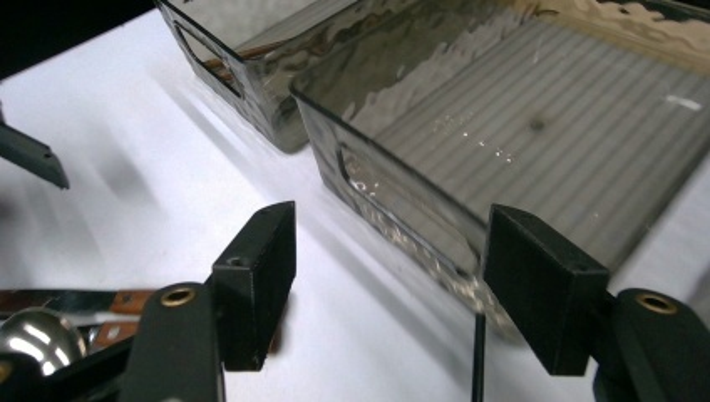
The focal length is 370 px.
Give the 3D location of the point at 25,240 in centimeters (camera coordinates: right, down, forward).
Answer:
(-22.0, 2.6, 24.2)

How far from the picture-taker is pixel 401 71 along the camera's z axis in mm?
233

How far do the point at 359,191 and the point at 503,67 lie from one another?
0.171 meters

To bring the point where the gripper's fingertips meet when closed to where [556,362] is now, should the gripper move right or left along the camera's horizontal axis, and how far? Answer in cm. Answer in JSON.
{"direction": "right", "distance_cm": 3.2}

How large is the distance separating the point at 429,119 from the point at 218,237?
16.0 cm

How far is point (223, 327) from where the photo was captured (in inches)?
2.76

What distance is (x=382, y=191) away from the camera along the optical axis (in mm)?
177

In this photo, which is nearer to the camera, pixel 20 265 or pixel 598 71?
pixel 20 265

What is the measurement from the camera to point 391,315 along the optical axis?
0.183 meters

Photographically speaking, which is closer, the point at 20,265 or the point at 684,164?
the point at 684,164

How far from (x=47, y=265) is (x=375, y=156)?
22.6cm

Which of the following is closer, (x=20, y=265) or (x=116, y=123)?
(x=20, y=265)

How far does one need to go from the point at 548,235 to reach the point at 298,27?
1.076ft

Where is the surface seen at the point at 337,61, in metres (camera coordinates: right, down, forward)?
(-0.009, -0.074, 0.191)

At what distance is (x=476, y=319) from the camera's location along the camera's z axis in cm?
17.6

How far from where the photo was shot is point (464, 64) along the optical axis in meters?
0.280

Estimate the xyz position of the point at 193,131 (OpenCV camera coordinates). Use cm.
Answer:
(-12.5, -5.4, 28.1)

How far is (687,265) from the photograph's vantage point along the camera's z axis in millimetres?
178

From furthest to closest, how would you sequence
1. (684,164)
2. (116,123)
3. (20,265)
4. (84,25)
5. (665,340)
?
(84,25)
(116,123)
(20,265)
(684,164)
(665,340)

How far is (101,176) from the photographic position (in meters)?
0.267

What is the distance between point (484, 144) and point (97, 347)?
24.8 centimetres

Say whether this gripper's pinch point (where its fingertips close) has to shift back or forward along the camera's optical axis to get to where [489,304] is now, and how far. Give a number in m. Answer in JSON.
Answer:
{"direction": "forward", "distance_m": 0.042}

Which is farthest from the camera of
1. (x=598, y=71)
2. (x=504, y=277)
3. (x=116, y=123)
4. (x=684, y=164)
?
(x=116, y=123)

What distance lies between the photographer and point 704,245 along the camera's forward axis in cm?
18.2

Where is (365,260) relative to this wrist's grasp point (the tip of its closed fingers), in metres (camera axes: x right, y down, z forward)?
(-0.003, 0.026, 0.089)

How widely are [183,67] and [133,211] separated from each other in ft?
0.518

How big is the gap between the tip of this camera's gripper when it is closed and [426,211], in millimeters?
44
